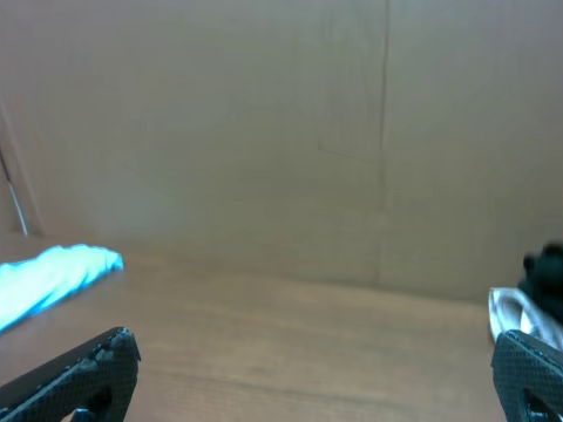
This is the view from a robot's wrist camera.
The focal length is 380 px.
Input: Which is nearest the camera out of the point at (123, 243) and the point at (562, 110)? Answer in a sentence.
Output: The point at (562, 110) sits closer.
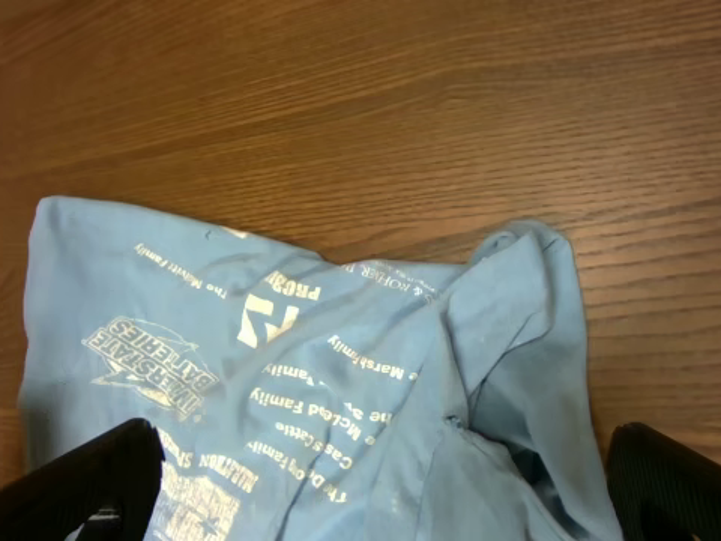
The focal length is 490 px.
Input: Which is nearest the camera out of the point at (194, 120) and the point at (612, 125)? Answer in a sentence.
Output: The point at (612, 125) sits closer.
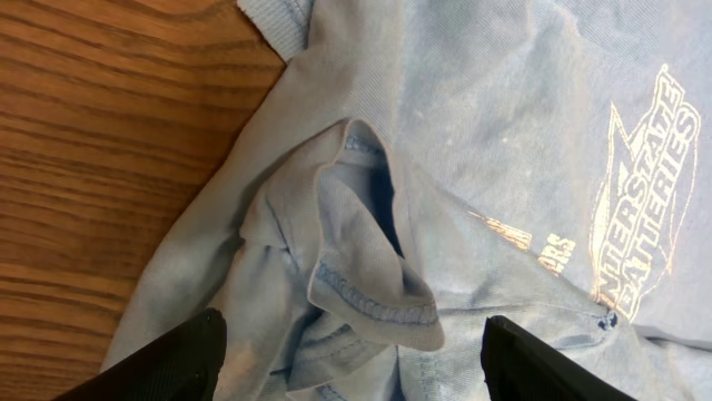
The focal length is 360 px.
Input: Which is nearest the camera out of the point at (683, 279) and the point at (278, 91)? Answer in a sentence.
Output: The point at (278, 91) sits closer.
